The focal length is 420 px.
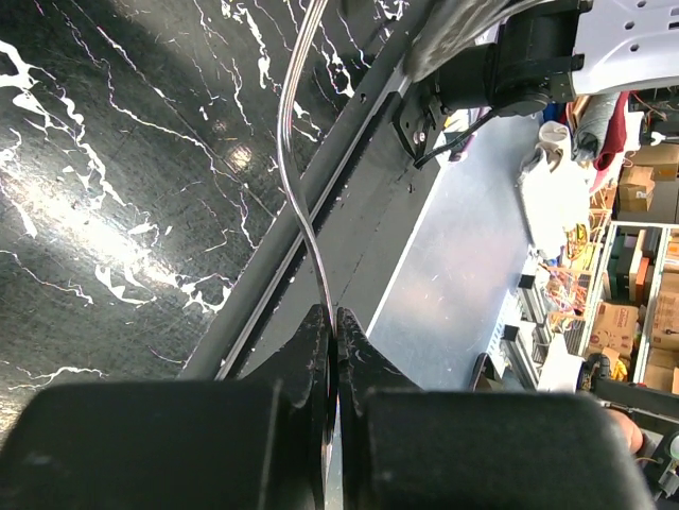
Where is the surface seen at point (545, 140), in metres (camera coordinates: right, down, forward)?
(0.372, -0.214, 0.745)

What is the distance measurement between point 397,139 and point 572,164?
48.1 centimetres

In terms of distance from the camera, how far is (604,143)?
76.4 centimetres

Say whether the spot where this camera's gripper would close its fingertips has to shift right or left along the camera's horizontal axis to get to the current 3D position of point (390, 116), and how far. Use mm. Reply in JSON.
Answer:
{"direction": "right", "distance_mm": 52}

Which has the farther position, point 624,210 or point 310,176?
point 624,210

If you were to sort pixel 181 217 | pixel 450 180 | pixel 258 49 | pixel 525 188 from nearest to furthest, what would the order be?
pixel 181 217 → pixel 258 49 → pixel 450 180 → pixel 525 188

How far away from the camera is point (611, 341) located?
3285 mm

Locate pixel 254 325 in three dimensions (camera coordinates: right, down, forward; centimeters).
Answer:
(-6.7, 5.2, 32.1)

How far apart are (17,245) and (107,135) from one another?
0.072 m

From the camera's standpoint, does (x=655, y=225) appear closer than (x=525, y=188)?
No

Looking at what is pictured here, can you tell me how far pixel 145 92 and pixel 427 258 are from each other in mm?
355

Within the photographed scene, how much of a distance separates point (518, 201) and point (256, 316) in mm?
574

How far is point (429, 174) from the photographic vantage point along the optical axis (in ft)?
1.570

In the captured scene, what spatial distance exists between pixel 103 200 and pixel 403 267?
31.3 cm

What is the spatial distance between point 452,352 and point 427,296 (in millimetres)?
129

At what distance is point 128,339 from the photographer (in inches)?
9.58

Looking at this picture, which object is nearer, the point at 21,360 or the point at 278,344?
the point at 21,360

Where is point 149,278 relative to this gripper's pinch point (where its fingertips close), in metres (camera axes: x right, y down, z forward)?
(-0.114, -0.007, 0.099)

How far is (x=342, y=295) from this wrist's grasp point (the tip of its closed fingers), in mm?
235

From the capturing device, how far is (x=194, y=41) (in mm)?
251

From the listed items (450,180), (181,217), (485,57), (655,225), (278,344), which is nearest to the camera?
(181,217)

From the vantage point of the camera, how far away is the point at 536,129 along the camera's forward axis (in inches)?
29.72

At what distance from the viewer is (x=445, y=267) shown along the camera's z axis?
54.1 cm

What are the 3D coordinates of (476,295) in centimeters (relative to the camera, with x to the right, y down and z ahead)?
(20.9, 5.7, 63.6)

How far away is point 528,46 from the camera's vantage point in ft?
1.187

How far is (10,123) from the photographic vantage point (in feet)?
0.622

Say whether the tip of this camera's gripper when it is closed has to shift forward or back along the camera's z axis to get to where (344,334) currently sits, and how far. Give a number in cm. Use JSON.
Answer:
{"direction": "back", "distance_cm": 4.0}
